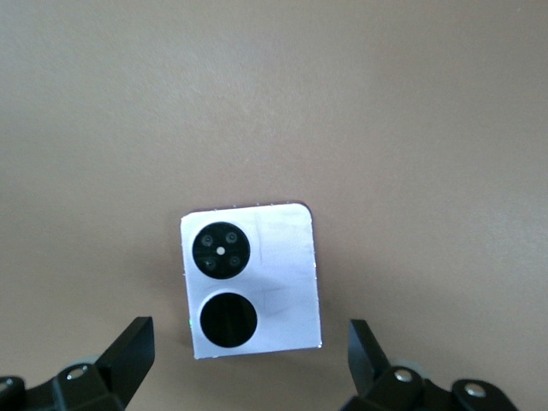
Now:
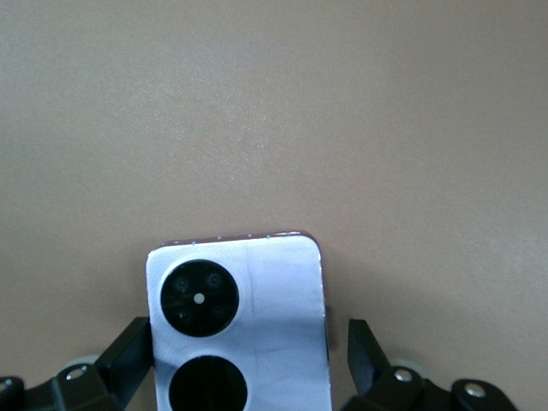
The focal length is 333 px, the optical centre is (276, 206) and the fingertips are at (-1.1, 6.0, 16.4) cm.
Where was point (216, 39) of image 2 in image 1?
[234, 48]
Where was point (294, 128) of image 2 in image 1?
[296, 121]
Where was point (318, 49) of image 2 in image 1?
[315, 55]
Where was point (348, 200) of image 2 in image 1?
[338, 178]
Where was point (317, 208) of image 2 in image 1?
[313, 184]
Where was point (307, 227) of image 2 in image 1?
[305, 199]
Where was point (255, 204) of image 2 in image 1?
[265, 180]
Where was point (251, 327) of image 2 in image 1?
[260, 272]
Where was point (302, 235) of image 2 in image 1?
[298, 203]
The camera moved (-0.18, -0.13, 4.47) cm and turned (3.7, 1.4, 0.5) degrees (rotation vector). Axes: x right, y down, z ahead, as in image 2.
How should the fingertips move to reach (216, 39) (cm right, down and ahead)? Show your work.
In image 1: (234, 48)
Lens distortion: small
Corrected for the turn = (234, 48) rotated by (-3.7, -1.4, -0.5) degrees = (226, 74)
Disparity in y = 74 - 39 = 35 px
Pixels from centre = 74 - 206 = -132 px
Depth = (focal length * move down - pixels from centre * move ahead) / disparity = (333 * (-0.13) - (-132) * 4.47) / 35 = (-43.29 - (-590.04)) / 35 = 546.75 / 35 = 15.6 cm
Right of the camera = (x - centre x) * depth / focal length = (216 - 276) * 15.6 / 333 = -2.8 cm
Down from the camera = (y - centre y) * depth / focal length = (39 - 206) * 15.6 / 333 = -7.8 cm
Offset = (right, down, depth) - fingertips = (-2.8, -7.8, 15.6) - (-1.1, 6.0, 16.4) = (-1.7, -13.8, -0.8) cm
Between the fingers? no
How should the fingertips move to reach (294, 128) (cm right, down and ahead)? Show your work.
In image 1: (296, 121)
Lens distortion: small, but the point shifts too little to triangulate reliably
Estimated depth ~ 15.9 cm
Right of the camera = (x - centre x) * depth / focal length = (294 - 276) * 15.9 / 333 = 0.9 cm
Down from the camera = (y - centre y) * depth / focal length = (128 - 206) * 15.9 / 333 = -3.7 cm
Offset = (right, down, depth) - fingertips = (0.9, -3.7, 15.9) - (-1.1, 6.0, 16.4) = (2.0, -9.7, -0.5) cm
Between the fingers? no
